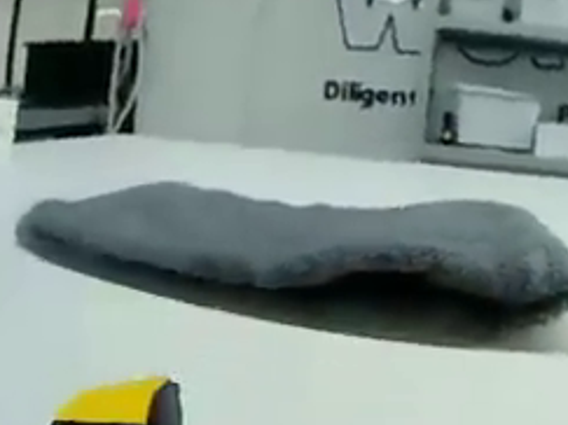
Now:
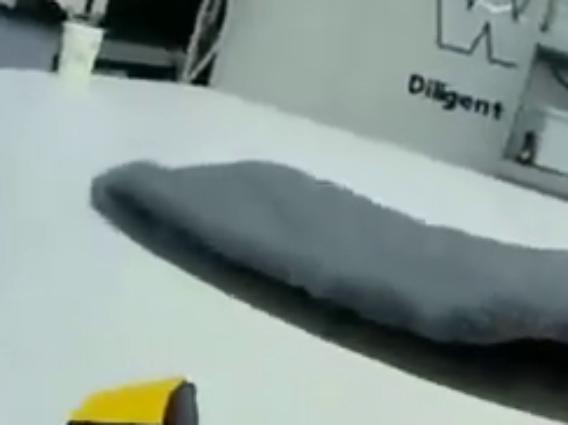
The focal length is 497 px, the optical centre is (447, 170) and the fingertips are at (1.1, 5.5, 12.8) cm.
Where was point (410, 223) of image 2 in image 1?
[283, 207]
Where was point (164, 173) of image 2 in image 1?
[68, 206]
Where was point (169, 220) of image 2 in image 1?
[76, 242]
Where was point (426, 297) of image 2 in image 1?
[265, 257]
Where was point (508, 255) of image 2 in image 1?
[365, 216]
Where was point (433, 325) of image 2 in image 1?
[265, 277]
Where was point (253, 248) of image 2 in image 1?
[138, 247]
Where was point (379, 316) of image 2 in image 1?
[232, 279]
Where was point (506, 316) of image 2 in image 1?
[325, 260]
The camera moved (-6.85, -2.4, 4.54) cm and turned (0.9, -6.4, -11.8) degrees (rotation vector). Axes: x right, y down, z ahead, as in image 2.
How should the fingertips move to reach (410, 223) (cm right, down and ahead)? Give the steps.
Same point in image 1: (283, 207)
Lens distortion: too large to triangulate
Depth by eye ≈ 31.8 cm
Right of the camera = (x − centre x) × depth ÷ focal length = (410 − 447) × 31.8 ÷ 497 = -2.4 cm
Down from the camera = (y − centre y) × depth ÷ focal length = (223 − 170) × 31.8 ÷ 497 = 3.4 cm
From the fingertips = (right, down, depth) − fingertips = (-2.4, 3.4, 31.8) − (1.1, 5.5, 12.8) = (-3.5, -2.1, 19.0) cm
Between the fingers? no
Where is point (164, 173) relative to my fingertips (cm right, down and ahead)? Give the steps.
Same point in image 1: (68, 206)
Lens distortion: too large to triangulate
Depth by eye ≈ 26.5 cm
Right of the camera ≈ -17.1 cm
Down from the camera ≈ 0.2 cm
From the fingertips = (right, down, depth) − fingertips = (-17.1, 0.2, 26.5) − (1.1, 5.5, 12.8) = (-18.2, -5.3, 13.7) cm
Between the fingers? no
